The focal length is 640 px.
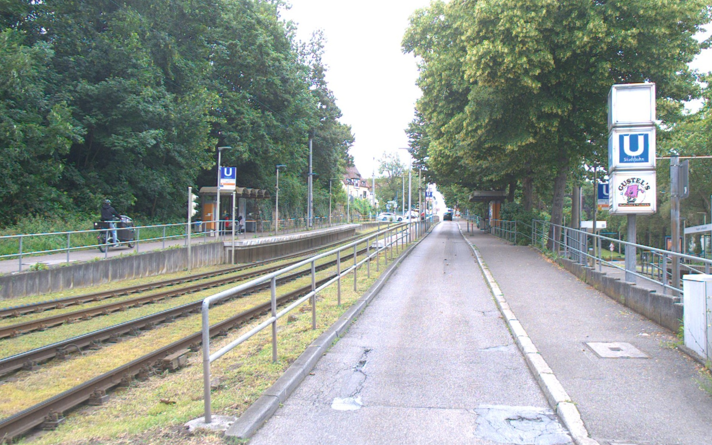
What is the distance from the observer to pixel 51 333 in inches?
436

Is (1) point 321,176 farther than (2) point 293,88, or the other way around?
(1) point 321,176

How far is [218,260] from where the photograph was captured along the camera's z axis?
2903 centimetres

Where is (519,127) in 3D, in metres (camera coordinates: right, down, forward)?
(5.08, -2.79, 19.84)

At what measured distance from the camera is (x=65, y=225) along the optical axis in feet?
88.1

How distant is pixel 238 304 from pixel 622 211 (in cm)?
880

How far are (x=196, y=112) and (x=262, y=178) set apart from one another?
14.9 m

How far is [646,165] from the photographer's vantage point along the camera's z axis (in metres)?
12.2

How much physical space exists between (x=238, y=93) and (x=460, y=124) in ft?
93.5

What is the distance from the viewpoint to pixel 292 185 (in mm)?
52532

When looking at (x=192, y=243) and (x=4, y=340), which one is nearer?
(x=4, y=340)

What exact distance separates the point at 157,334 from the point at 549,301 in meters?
6.80

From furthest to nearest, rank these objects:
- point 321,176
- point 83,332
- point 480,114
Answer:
point 321,176 → point 480,114 → point 83,332

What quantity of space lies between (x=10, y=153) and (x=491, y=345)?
64.1ft

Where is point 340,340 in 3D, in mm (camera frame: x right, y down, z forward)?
(-206, 1451, 8319)

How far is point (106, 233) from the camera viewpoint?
22.6m

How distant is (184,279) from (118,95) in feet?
32.0

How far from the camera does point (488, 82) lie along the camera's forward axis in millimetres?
17895

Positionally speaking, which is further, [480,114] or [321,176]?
[321,176]

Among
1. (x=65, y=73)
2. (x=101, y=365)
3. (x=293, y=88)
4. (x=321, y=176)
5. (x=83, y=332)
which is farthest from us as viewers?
(x=321, y=176)

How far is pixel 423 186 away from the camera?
47080 mm

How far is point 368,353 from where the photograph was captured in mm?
7631

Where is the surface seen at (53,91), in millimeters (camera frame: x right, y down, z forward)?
(-12712, -5234, 27191)
